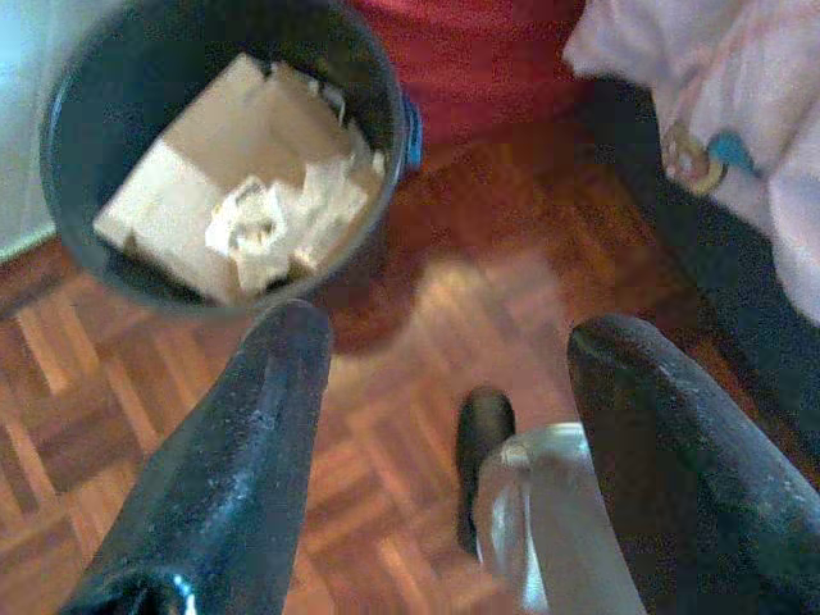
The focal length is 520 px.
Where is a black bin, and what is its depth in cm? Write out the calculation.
Position in the image: (155, 57)
Edges: (41, 157), (404, 157)
Size in pixels = 404 − 41 = 363 px
True size ≈ 30.1 cm
Distance from the camera = focal length × true size / size in pixels = 520 × 30.1 / 363 = 43.1 cm
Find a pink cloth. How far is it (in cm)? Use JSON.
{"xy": [479, 64], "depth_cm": 53.4}
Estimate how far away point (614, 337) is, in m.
0.089
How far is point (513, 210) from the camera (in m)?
0.680
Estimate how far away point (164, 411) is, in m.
0.669
